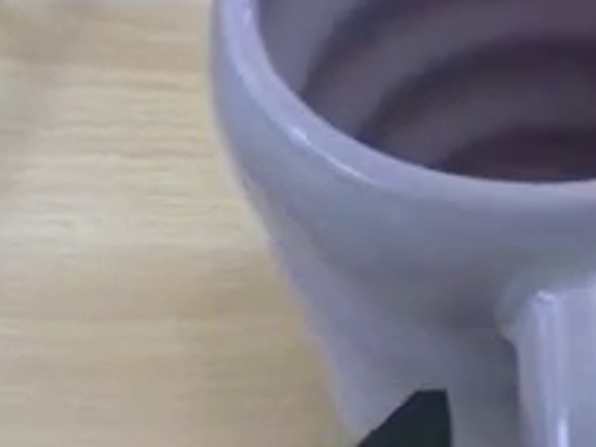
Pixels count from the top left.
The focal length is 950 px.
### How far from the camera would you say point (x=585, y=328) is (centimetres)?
8.5

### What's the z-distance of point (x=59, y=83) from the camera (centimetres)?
27.7

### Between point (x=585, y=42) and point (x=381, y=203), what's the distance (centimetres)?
7.6

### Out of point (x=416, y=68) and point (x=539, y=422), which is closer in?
point (x=539, y=422)

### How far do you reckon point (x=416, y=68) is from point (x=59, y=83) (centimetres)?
14.9

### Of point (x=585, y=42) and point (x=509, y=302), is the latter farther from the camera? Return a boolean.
False

